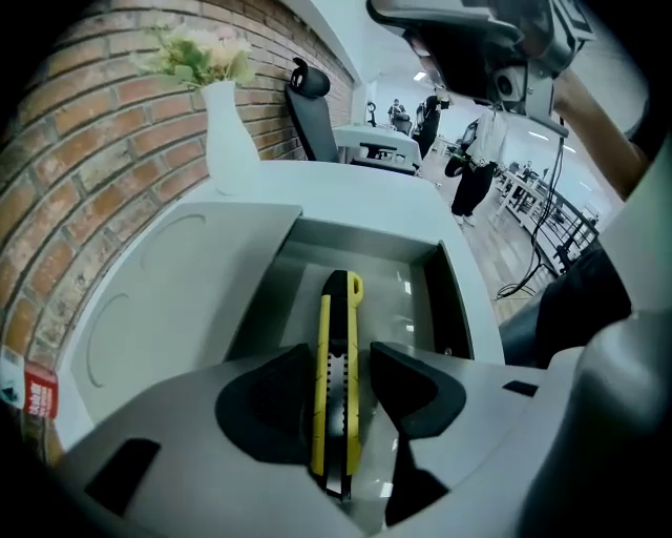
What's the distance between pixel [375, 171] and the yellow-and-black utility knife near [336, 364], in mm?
421 mm.
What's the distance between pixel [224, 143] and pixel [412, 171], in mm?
557 mm.
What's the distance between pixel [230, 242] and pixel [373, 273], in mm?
125 mm.
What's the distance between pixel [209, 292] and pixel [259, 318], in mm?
52 mm.
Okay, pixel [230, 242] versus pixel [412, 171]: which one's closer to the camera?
Pixel [230, 242].
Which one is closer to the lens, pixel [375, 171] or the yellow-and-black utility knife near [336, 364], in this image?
The yellow-and-black utility knife near [336, 364].
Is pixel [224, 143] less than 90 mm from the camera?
No.
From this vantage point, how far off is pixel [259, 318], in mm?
120 mm.
